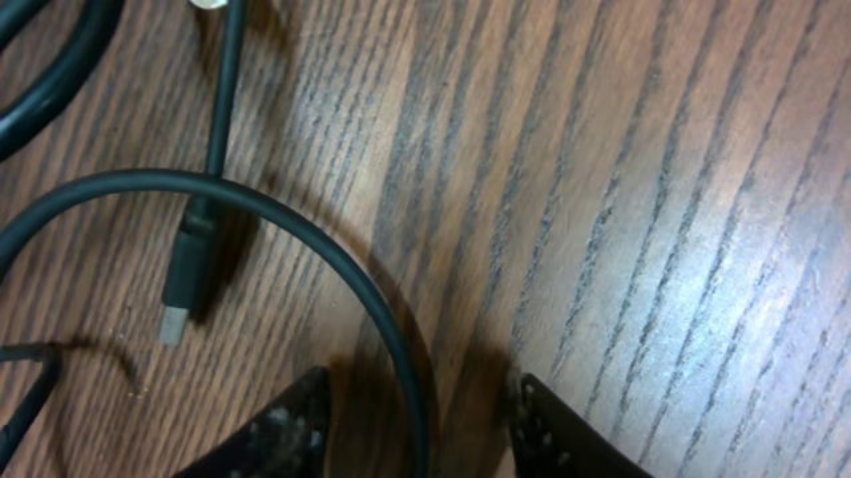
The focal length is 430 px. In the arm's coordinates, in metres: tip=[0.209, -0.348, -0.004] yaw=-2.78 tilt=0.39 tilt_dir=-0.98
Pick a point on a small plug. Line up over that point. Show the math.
Small plug: pixel (196, 239)
Spot straight below the gripper: (422, 392)
Error right in the picture ~ -0.045 m
Error up in the picture ~ 0.034 m
Picture right, in the arm's axes = (cos(yaw), sin(yaw)) = (cos(-2.78), sin(-2.78)) = (-0.935, -0.354)
Picture up, in the arm's axes = (-sin(yaw), cos(yaw)) = (0.354, -0.935)
Move = error right * picture right + error up * picture up = -0.045 * (-0.935, -0.354) + 0.034 * (0.354, -0.935) = (0.054, -0.016) m
Target = tip + move = (0.209, -0.348) + (0.054, -0.016) = (0.263, -0.364) m
Distance to move = sqrt(0.054**2 + (-0.016)**2) = 0.056 m
Lined up before moving (within 0.02 m)? 0.056 >= 0.02, so no
